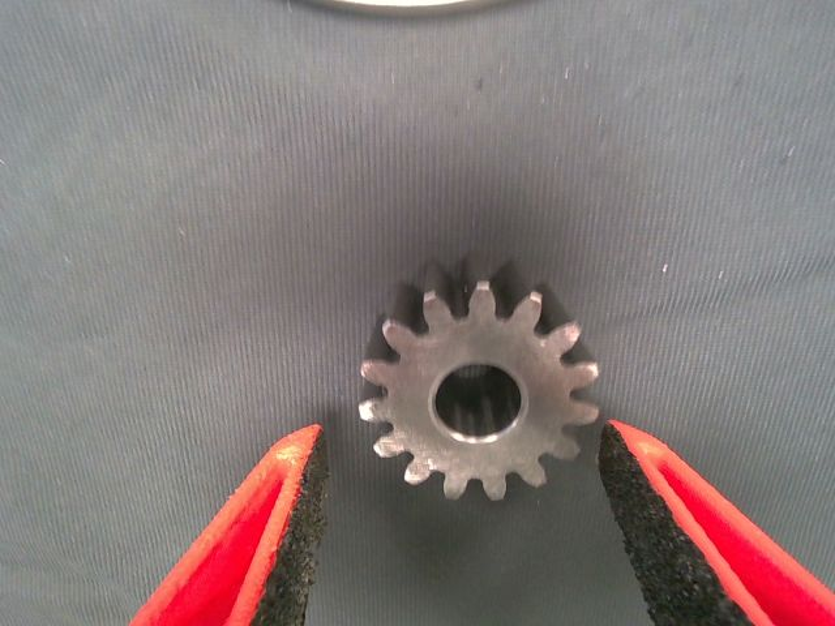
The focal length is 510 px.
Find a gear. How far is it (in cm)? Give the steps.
Position in the image: (467, 423)
Edge pixels: (385, 389), (576, 389)
Apparent size = 576 - 385 = 191 px
Physical size ≈ 3.2 cm
Depth = focal length × physical size / apparent size = 510 × 3.2 / 191 = 8.5 cm
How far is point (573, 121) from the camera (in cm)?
9.2
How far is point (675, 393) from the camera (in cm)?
11.2
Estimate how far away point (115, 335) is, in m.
0.110
